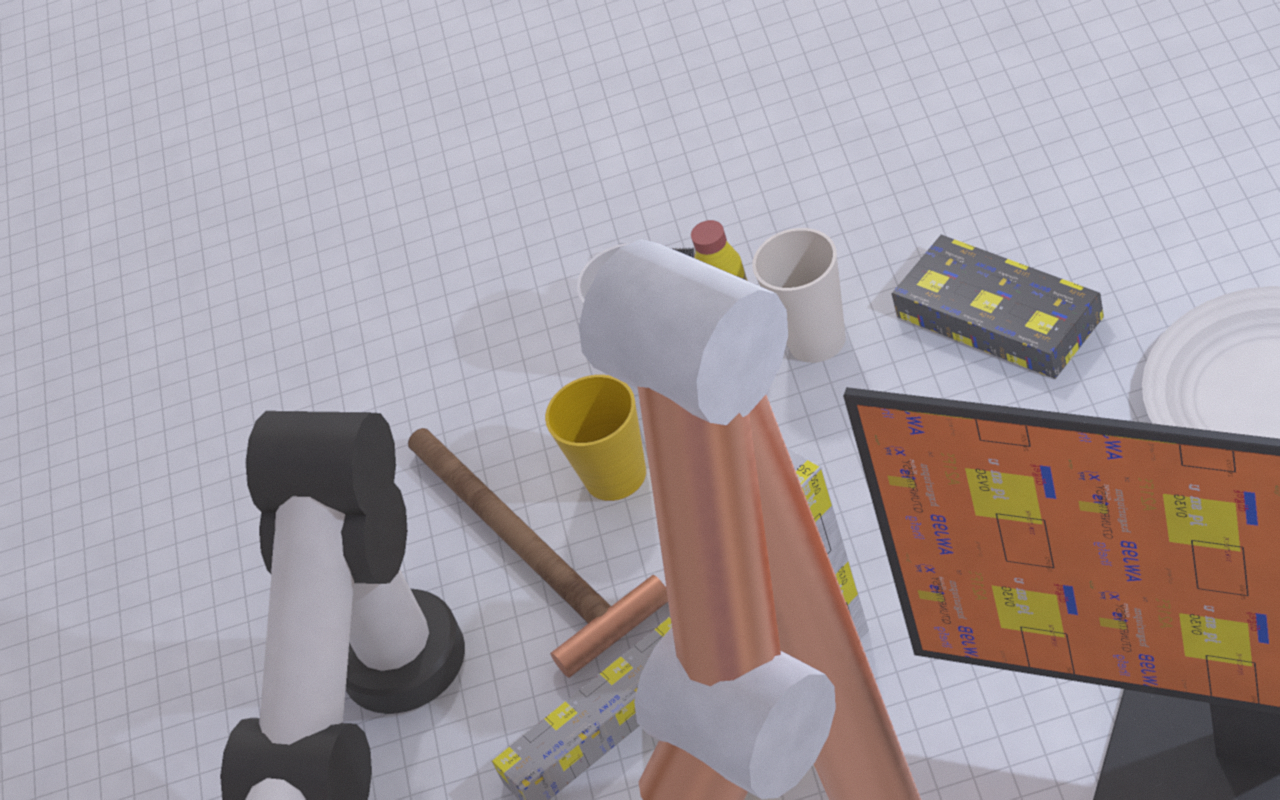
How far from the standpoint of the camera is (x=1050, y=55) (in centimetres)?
248.1

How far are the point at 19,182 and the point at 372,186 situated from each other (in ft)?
1.382

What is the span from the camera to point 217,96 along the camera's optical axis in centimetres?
275.1

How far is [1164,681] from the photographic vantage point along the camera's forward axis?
184.6 centimetres

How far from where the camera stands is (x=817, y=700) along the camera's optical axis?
4.451 feet

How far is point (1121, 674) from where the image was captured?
6.098 feet

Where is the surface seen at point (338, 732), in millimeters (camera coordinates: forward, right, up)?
(1983, -236, -260)

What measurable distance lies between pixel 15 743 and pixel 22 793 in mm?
56

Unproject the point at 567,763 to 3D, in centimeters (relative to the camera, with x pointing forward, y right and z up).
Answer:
(204.0, -5.8, -29.3)

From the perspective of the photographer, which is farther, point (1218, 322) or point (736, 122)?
point (736, 122)

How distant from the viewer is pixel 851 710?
156.3cm

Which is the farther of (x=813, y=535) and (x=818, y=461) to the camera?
(x=818, y=461)

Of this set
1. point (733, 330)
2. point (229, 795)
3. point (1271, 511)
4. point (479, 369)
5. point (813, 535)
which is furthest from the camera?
point (479, 369)

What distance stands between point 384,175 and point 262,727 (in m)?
0.776

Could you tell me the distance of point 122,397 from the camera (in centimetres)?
247.8

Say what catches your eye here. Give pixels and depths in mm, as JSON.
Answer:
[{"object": "cup", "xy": [805, 290], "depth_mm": 2206}, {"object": "box", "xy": [998, 305], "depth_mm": 2238}]

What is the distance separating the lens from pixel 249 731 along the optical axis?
2.001 metres

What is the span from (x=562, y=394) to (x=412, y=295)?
31.6 centimetres
